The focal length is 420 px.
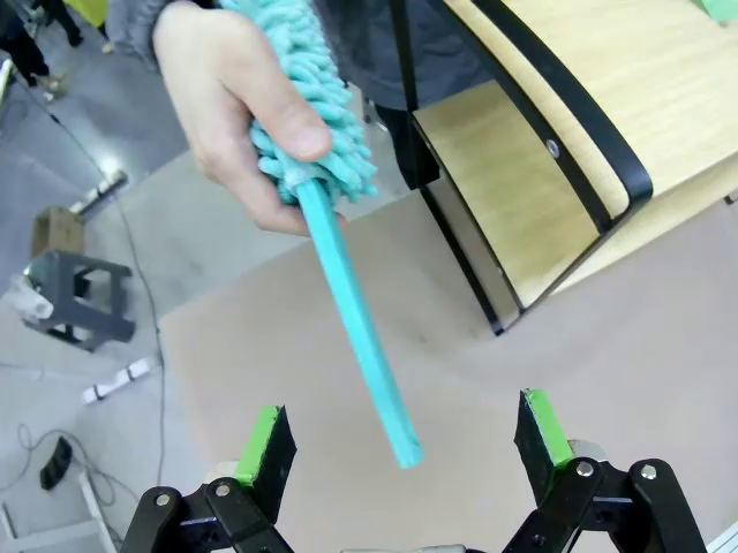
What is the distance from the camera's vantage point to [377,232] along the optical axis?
504 mm

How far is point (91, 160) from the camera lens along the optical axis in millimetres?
1871

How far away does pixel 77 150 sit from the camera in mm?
1928

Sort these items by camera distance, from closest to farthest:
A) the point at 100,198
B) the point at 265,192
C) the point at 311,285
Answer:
the point at 265,192 < the point at 311,285 < the point at 100,198

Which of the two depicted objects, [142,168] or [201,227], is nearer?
[201,227]

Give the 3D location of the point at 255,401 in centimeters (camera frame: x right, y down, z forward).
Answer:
(-14.4, 14.1, 47.8)

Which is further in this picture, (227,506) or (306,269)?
(306,269)

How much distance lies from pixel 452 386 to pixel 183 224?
60.31 inches

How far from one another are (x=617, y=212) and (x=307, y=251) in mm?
421

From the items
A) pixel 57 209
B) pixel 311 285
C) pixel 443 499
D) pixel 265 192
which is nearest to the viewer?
pixel 265 192

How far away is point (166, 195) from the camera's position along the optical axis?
1.694 metres

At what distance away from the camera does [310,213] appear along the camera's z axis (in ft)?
0.588

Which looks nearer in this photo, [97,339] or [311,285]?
[311,285]

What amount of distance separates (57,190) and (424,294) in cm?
243.9

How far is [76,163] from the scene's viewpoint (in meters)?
1.899

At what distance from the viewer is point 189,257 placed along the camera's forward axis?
159.1 centimetres

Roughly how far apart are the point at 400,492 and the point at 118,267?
5.368 ft

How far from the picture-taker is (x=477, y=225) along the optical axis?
0.323 meters

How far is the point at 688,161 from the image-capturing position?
12.6 centimetres

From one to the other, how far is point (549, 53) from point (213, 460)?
20.80 inches

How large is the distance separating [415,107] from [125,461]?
1.755 meters

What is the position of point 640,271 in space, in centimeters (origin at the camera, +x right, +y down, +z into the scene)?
(32.2, -1.6, 43.9)

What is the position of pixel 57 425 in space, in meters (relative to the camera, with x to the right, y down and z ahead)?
(-1.525, 0.679, 1.511)
